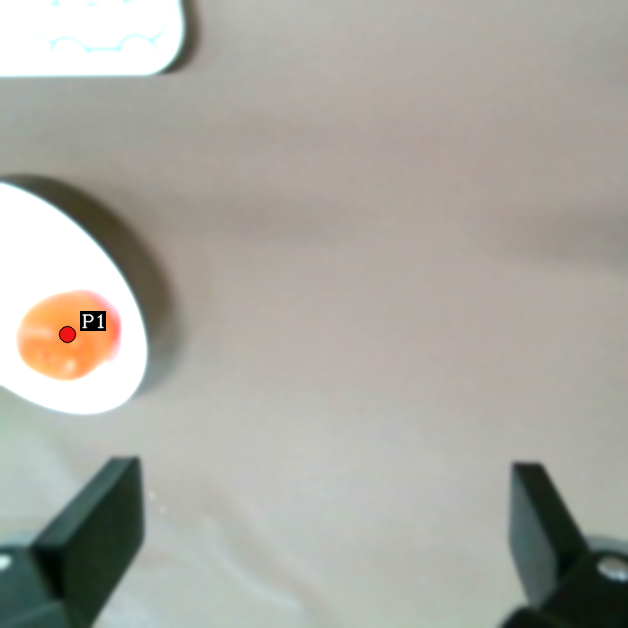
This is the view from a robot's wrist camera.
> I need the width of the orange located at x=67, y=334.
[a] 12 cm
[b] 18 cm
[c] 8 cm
[c] 8 cm
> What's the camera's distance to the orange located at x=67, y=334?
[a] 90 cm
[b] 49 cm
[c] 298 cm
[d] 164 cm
[b] 49 cm
